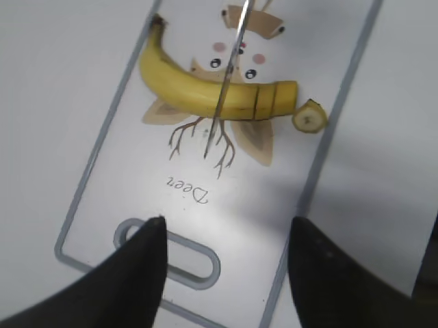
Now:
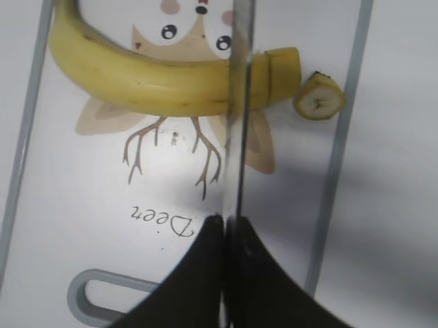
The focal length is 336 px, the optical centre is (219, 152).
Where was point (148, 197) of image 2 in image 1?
[181, 171]
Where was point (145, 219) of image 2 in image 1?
[176, 187]
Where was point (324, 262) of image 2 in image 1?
hidden
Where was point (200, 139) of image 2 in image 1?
[223, 136]
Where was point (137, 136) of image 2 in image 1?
[181, 129]
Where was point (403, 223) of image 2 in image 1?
[364, 221]
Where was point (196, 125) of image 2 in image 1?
[222, 126]
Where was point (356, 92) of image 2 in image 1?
[340, 120]
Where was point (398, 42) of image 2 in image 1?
[375, 89]
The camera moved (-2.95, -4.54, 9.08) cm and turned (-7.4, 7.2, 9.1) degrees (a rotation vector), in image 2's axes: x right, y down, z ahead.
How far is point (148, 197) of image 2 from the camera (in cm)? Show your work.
Same point in image 1: (181, 171)
Lens distortion: small
Without the rotation = (181, 171) rotated by (7.4, -7.2, -9.1) degrees = (138, 137)
Shift in y = 137 - 197 = -60 px
Pixels from centre = 137 - 152 = -15 px
Depth = (focal length * move down - pixels from centre * move ahead) / shift = (336 * (-4.54) - (-15) * 9.08) / (-60) = (-1525.44 - (-136.2)) / (-60) = -1389.24 / (-60) = 23.2 cm
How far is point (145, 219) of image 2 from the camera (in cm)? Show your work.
Same point in image 1: (176, 187)
Lens distortion: small
Without the rotation = (176, 187) rotated by (7.4, -7.2, -9.1) degrees = (135, 154)
Shift in y = 154 - 219 = -65 px
Pixels from centre = 154 - 152 = 2 px
Depth = (focal length * move down - pixels from centre * move ahead) / shift = (336 * (-4.54) - 2 * 9.08) / (-65) = (-1525.44 - 18.16) / (-65) = -1543.6 / (-65) = 23.7 cm
